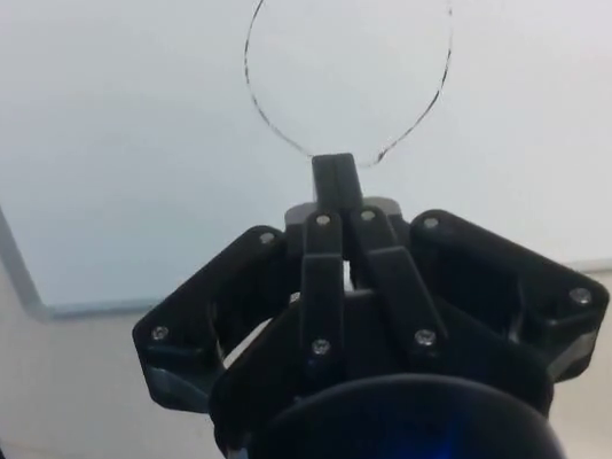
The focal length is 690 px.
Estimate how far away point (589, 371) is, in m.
0.629
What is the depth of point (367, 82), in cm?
47.4
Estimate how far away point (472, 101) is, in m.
0.479
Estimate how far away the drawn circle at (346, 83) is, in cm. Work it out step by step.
Real span: about 13.3 cm
Edge pixels: (246, 83), (444, 83)
Apparent span = 444 - 246 = 198 px
Depth = focal length * real span / apparent span = 690 * 13.3 / 198 = 46.3 cm
